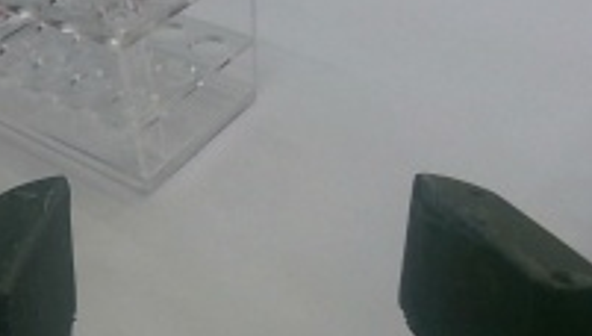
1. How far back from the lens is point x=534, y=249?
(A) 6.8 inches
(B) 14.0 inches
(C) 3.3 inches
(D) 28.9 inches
C
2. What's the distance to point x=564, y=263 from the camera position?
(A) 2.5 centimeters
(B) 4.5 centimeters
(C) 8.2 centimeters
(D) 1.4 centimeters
C
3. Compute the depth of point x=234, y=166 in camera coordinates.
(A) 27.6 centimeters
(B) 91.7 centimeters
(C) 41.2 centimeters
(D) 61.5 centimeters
A
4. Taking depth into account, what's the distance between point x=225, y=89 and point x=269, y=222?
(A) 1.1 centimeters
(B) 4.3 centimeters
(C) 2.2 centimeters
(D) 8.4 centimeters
D
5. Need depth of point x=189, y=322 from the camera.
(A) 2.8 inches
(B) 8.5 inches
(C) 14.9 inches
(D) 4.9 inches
B
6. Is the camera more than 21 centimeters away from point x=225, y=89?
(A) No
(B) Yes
B
